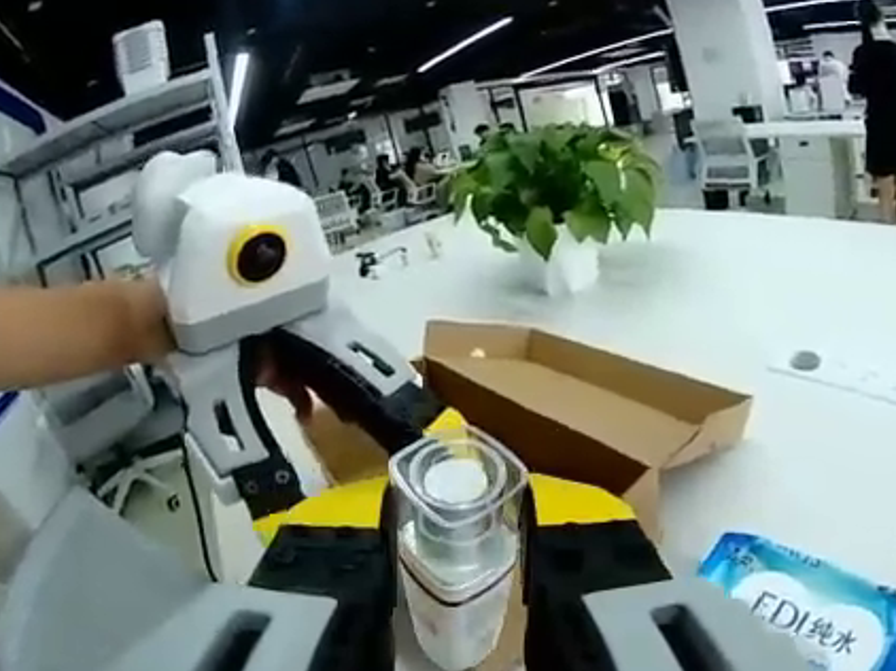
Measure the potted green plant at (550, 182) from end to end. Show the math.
True span ≈ 24.0 cm
Edge pixels: (496, 134), (609, 235)
Span in pixels = √((609 - 496)² + (235 - 134)²) = 152 px
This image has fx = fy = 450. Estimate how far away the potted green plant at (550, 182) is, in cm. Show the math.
Distance = focal length × true span / span in pixels = 450 × 24.0 / 152 = 71.1 cm
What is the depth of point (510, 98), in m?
5.765
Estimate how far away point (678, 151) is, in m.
4.428
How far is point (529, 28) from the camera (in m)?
5.198
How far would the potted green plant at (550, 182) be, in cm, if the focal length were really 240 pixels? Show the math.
Distance = focal length × true span / span in pixels = 240 × 24.0 / 152 = 37.9 cm
